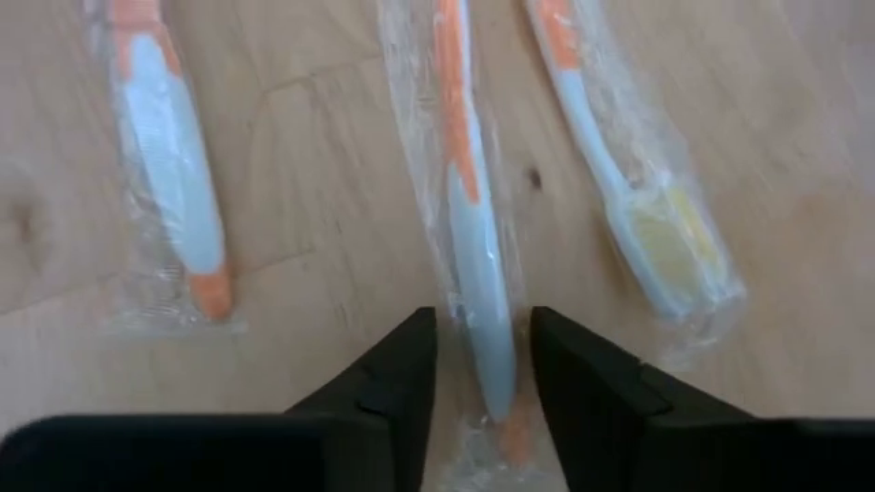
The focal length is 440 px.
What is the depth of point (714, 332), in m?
0.10
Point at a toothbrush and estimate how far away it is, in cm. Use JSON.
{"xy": [156, 97], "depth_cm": 9.9}
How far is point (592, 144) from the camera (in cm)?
9.8
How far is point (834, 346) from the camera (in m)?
0.10
